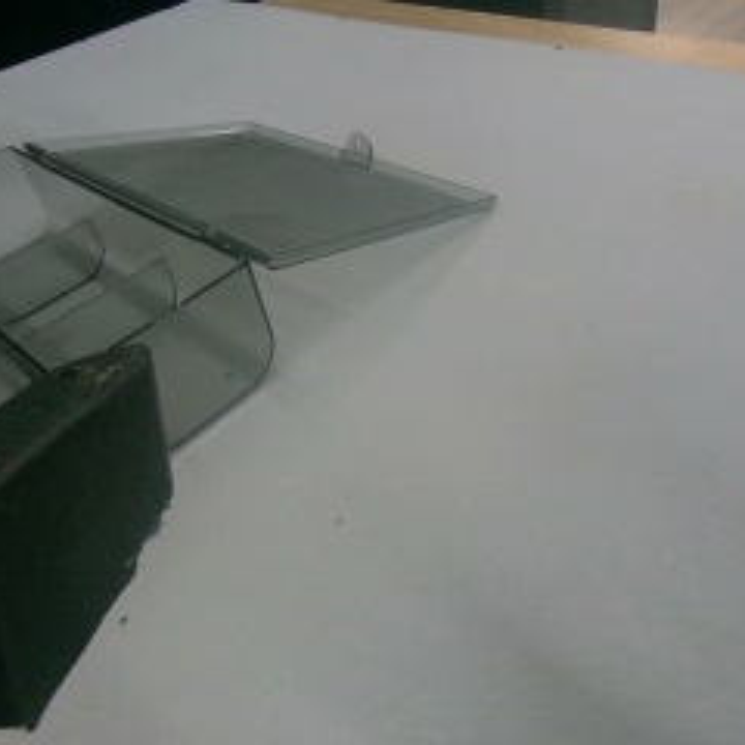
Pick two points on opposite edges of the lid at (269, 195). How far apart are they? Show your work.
Actual size ≈ 16.2 cm
Edge pixels: (63, 172), (452, 217)
Size in the image = sqrt((452 - 63)^2 + (217 - 172)^2) = 392 px
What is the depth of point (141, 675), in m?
0.162
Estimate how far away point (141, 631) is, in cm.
17.0
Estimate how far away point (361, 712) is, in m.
0.151
